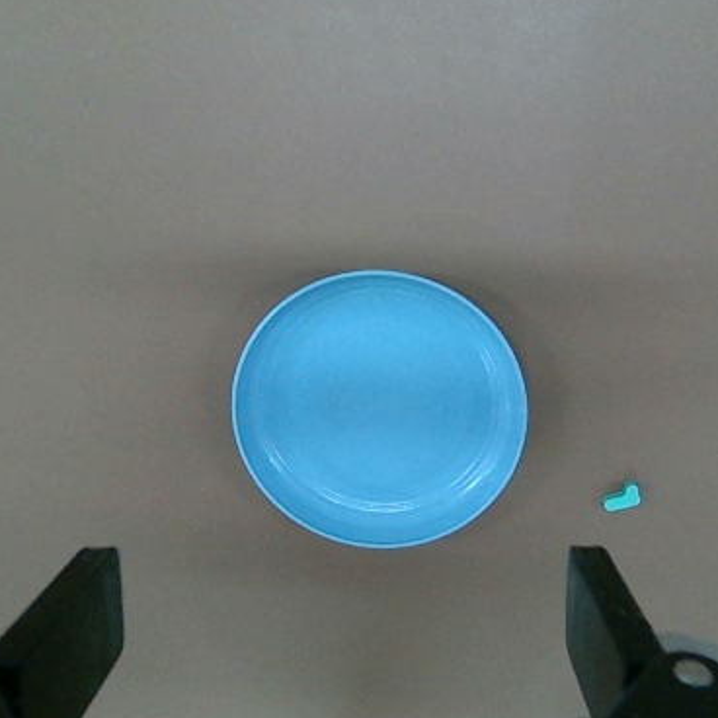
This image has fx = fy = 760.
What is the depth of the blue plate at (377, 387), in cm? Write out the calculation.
Real size ≈ 19.6 cm
Edges: (233, 409), (525, 409)
Apparent size = 525 - 233 = 292 px
Depth = focal length * real size / apparent size = 760 * 19.6 / 292 = 51.0 cm
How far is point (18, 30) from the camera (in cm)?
48.8
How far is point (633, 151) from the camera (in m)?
0.484
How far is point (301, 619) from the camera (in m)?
0.567
